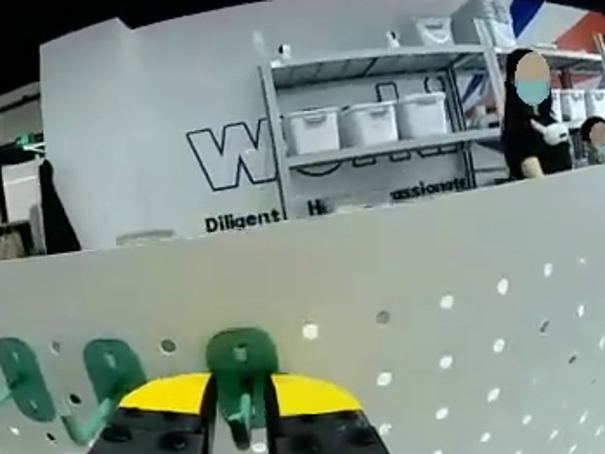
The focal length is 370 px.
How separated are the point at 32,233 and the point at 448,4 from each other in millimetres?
3843

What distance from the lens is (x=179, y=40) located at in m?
2.35

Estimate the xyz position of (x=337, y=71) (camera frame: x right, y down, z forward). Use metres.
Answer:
(0.252, -0.990, 2.219)

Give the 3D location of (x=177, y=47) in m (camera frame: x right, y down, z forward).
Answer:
(-0.883, -1.329, 2.358)

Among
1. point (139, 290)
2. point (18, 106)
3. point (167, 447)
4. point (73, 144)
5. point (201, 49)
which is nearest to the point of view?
point (167, 447)

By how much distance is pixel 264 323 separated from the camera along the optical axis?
0.403ft

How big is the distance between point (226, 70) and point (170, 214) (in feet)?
3.69

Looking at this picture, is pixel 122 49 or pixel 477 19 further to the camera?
pixel 122 49

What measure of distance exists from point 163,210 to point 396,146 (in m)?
1.63

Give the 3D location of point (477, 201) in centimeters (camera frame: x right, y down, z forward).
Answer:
(6.5, -0.8, 12.4)

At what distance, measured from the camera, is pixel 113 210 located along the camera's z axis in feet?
7.60

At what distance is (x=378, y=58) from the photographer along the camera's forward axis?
2071mm

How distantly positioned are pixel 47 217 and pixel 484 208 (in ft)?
8.61

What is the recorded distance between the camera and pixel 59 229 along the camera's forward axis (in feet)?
6.84

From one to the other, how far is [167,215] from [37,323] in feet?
8.27

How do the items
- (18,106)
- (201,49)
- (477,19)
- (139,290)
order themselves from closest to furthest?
(139,290) → (477,19) → (201,49) → (18,106)

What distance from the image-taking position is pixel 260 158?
8.372 feet

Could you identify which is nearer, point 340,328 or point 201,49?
point 340,328

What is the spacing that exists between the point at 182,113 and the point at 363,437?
2.64 metres

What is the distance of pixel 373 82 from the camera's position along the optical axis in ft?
8.41

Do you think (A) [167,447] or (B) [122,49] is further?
(B) [122,49]

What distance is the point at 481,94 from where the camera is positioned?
2.54 metres

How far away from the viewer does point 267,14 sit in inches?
95.12
